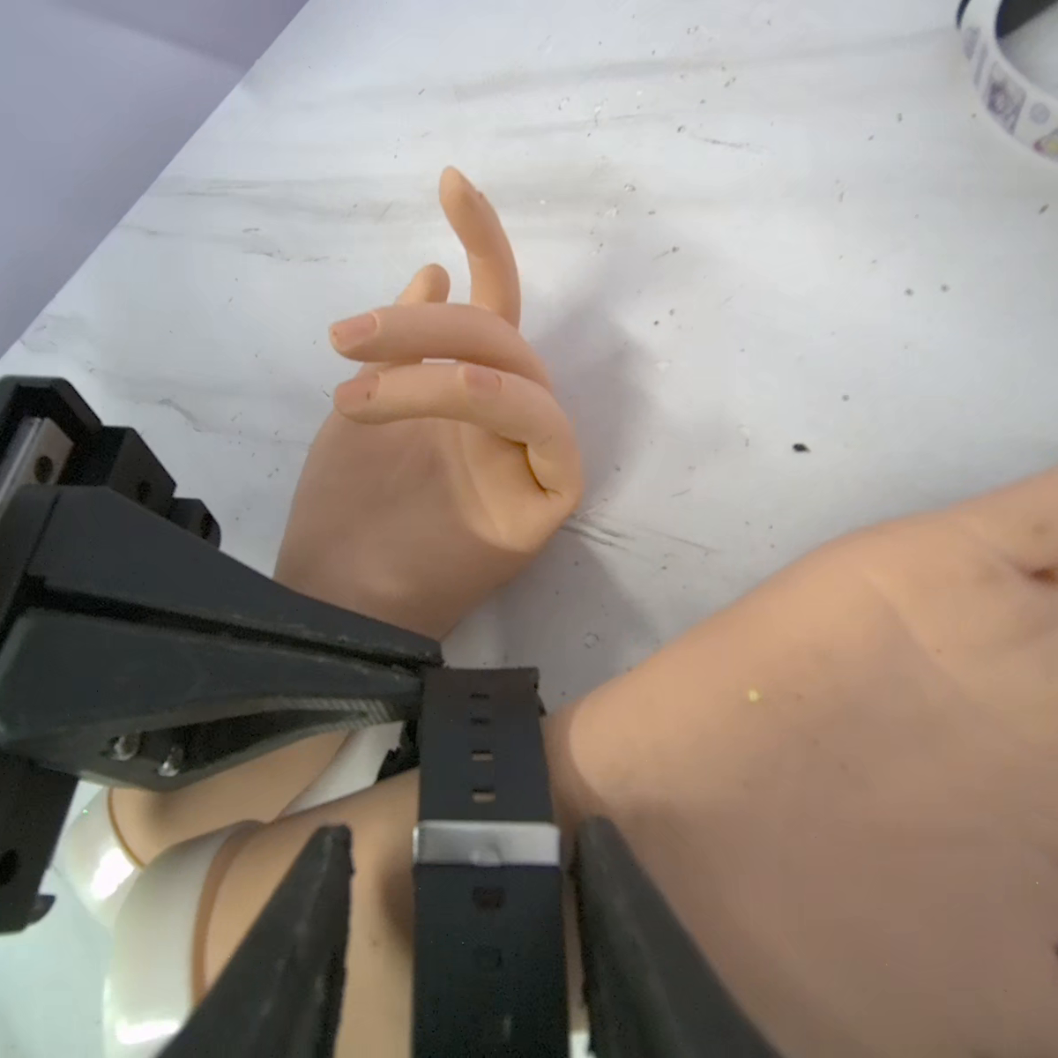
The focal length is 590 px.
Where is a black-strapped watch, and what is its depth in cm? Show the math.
Location: (488, 839)
Edges: (413, 863), (560, 863)
Apparent span = 560 - 413 = 147 px
Real span ≈ 2.1 cm
Depth = focal length * real span / apparent span = 590 * 2.1 / 147 = 8.4 cm
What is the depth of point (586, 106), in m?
0.25
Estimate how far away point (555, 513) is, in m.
0.17
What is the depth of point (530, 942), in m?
0.08
